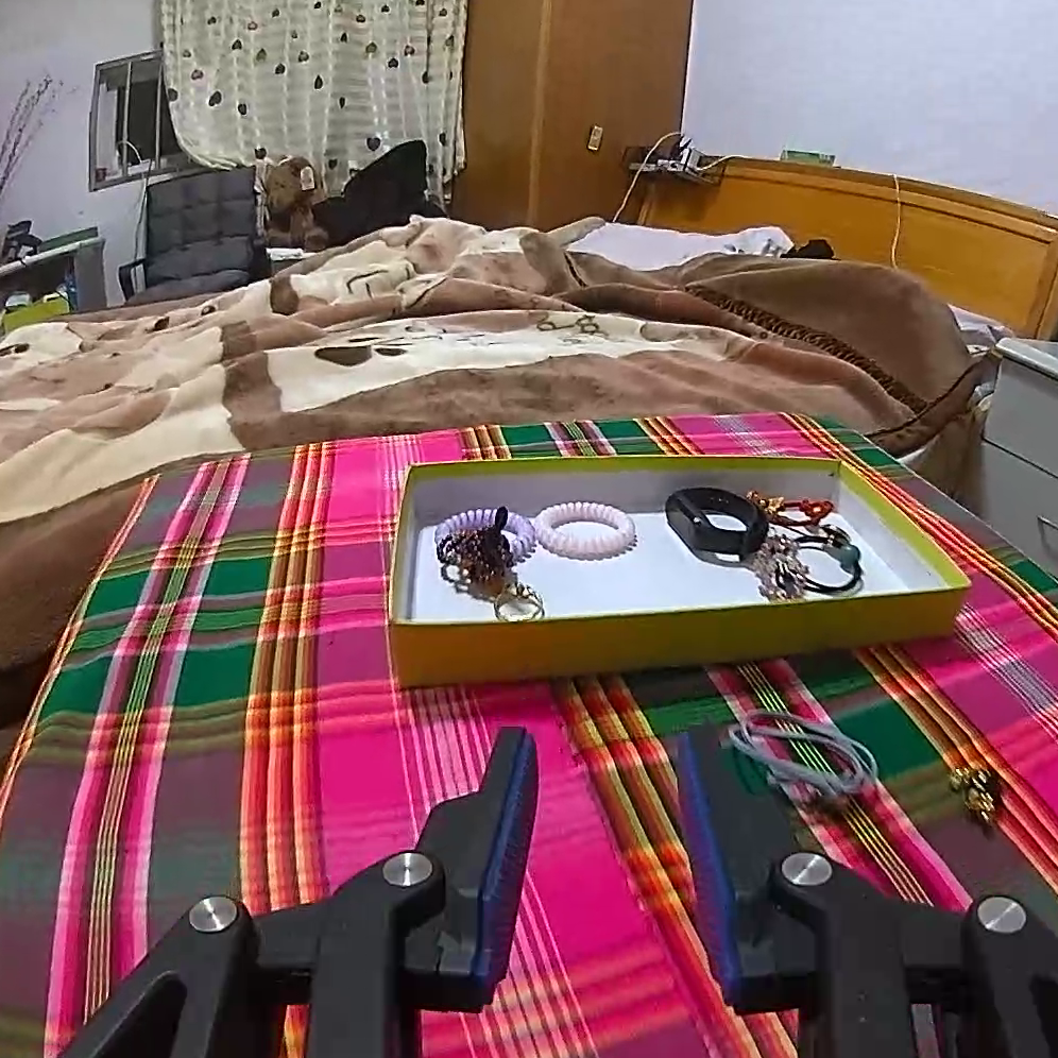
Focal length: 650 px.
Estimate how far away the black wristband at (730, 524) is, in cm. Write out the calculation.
True size: about 5.8 cm
Edges: (666, 515), (767, 530)
Size in the image = sqrt((767 - 666)^2 + (530 - 515)^2) = 102 px
Distance from the camera = focal length * true size / size in the image = 650 * 5.8 / 102 = 37.0 cm
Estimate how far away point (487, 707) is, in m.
0.255
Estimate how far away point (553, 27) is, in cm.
149.9
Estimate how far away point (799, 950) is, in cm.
6.8
